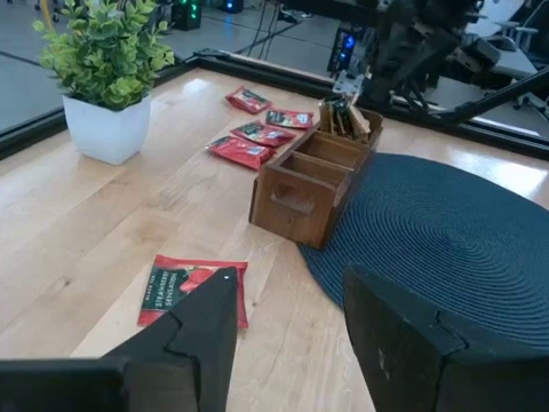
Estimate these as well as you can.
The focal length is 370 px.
distance from camera to the red sachet seen at (168, 286)?
Answer: 0.278 meters
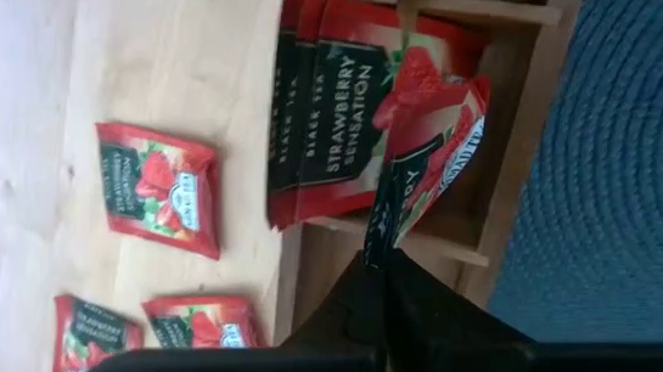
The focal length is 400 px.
distance from camera to the red tea sachet seen at (433, 125)?
Answer: 0.097 meters
